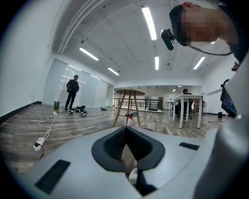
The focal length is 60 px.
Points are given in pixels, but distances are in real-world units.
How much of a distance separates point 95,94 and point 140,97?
15.050 ft

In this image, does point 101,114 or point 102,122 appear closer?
point 102,122

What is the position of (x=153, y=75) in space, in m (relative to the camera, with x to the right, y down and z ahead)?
(2.467, -2.063, 4.584)

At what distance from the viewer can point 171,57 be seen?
8.517 feet

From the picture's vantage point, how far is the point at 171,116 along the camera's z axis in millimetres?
2420

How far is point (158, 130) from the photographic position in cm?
100.3

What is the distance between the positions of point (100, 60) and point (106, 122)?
4516mm

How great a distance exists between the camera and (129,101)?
1.311m

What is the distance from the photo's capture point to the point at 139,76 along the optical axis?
16.944ft

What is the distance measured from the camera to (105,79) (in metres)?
5.233

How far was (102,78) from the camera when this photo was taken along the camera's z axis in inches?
193.08

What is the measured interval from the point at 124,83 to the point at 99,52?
3.479 metres

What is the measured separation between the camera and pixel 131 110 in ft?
15.540

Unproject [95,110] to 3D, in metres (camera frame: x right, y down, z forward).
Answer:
(-1.480, 0.581, 2.914)

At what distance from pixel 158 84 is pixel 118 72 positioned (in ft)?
12.816

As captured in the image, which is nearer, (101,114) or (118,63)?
(101,114)

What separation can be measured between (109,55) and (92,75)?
1898mm

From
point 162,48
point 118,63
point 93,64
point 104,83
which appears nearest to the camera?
point 162,48

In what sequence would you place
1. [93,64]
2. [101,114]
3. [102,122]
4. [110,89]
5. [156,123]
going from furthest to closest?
[110,89] → [93,64] → [101,114] → [156,123] → [102,122]

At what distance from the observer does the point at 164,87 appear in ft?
17.825

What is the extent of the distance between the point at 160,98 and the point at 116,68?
538.1cm

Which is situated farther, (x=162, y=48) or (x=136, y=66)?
(x=136, y=66)

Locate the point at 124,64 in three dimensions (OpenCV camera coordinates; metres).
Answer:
(-0.005, -2.947, 4.603)
